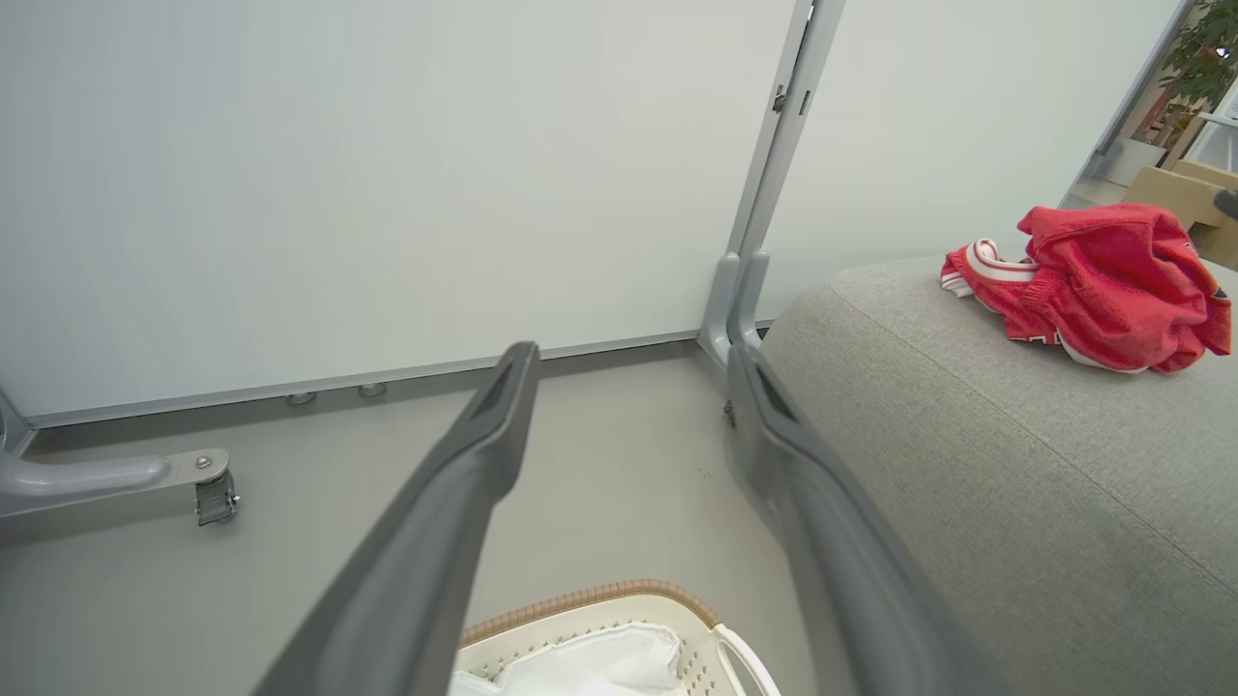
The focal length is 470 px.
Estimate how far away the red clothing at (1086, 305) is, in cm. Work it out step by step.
True span ≈ 13.3 cm
Edges: (1086, 210), (1086, 362)
Apparent span = 362 − 210 = 152 px
Depth = focal length × true span ÷ apparent span = 470 × 13.3 ÷ 152 = 41.1 cm
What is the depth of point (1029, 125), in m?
0.94
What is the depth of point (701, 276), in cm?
81.4
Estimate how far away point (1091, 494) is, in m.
0.33
